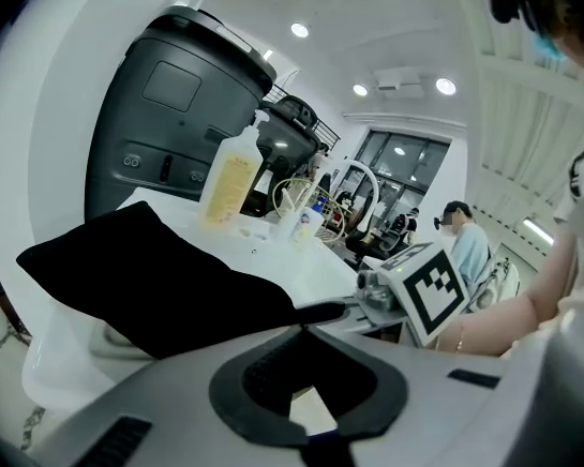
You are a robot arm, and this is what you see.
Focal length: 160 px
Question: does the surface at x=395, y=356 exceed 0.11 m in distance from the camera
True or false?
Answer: False.

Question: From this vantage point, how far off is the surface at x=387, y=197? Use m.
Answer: About 4.992 m.

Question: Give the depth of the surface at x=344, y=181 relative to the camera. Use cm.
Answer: About 635.9 cm.

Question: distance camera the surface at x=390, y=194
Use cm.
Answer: About 493.7 cm.

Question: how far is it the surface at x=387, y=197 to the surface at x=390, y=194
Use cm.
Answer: About 15.8 cm.

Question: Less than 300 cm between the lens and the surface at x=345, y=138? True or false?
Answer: False.

